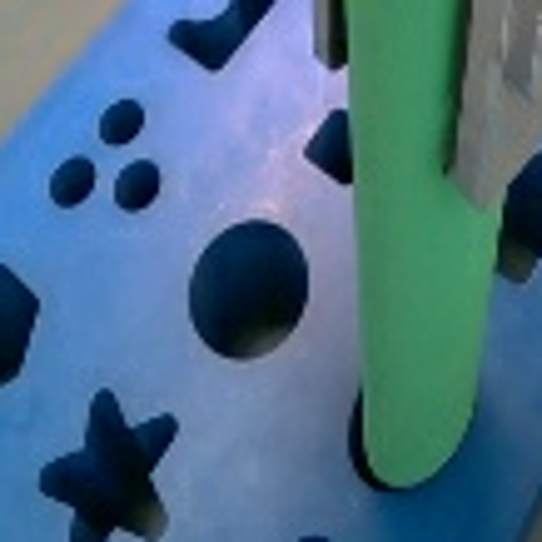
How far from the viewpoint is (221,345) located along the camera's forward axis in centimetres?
31.7

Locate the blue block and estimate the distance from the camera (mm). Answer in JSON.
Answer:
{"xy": [47, 226], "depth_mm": 306}

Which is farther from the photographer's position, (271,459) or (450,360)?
(271,459)

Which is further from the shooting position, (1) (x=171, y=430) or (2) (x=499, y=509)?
(1) (x=171, y=430)

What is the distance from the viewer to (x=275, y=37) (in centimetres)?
32.5

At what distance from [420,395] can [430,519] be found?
0.048 metres

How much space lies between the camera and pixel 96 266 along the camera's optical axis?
0.295 metres

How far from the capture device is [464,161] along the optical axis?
13.3 centimetres

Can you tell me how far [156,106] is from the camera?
0.321m

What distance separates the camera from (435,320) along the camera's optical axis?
17.8cm

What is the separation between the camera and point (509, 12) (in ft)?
0.353

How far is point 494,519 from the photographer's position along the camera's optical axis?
0.231 metres

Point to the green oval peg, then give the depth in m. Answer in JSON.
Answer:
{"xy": [430, 151], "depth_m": 0.141}

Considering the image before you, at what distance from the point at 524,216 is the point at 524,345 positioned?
72 millimetres

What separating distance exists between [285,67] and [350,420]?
0.119 m

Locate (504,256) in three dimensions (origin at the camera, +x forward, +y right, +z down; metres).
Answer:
(0.321, 0.099, -0.005)

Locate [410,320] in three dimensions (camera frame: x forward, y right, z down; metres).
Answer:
(0.178, 0.032, 0.009)

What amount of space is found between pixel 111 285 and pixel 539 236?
0.168 m
